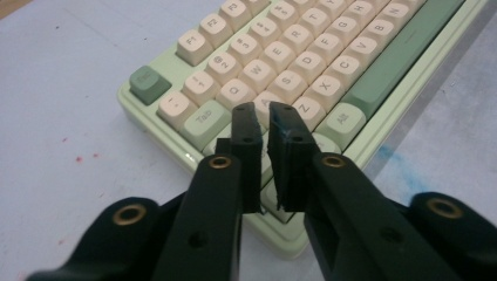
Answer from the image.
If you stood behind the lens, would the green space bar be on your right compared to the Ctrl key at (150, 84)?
Yes.
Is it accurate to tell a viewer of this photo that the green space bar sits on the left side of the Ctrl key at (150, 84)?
No.
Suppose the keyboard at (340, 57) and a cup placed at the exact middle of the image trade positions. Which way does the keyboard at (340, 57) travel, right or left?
Left.
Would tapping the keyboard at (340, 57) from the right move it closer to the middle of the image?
Yes.
